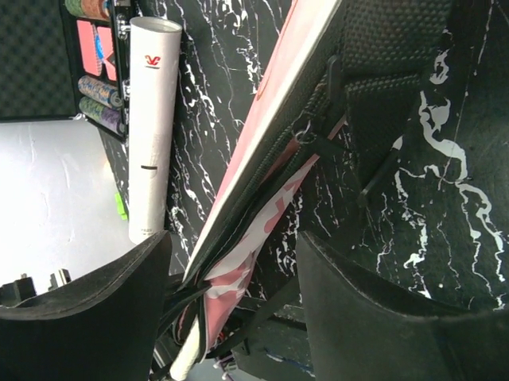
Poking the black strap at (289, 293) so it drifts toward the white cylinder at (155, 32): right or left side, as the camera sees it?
Right

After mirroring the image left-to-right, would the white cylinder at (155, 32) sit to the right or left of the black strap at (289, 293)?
Right

